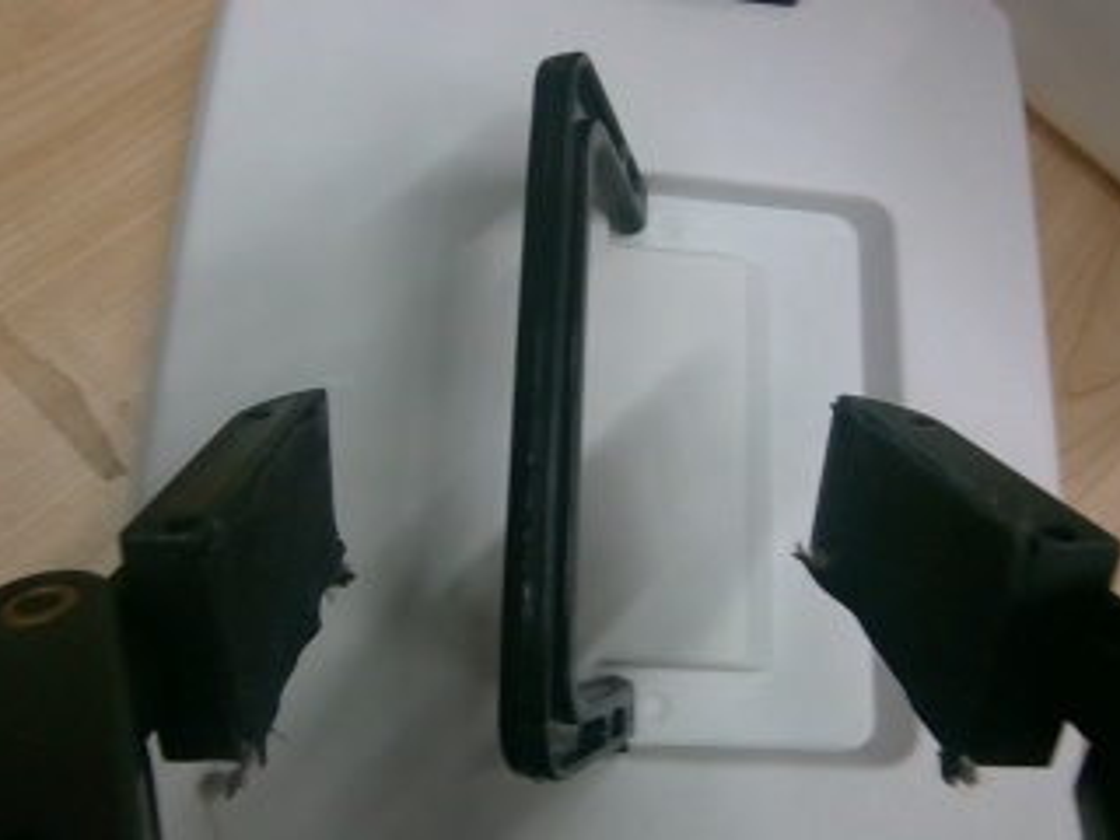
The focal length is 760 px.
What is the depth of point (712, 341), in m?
0.152
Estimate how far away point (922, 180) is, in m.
0.160
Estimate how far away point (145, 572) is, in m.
0.067
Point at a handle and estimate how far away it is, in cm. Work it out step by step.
Location: (547, 351)
Edges: (563, 776), (584, 55)
Size in the image = √((584 - 563)² + (776 - 55)²) = 721 px
Physical size ≈ 10.1 cm
Depth = focal length · physical size / size in the image = 760 · 10.1 / 721 = 10.6 cm
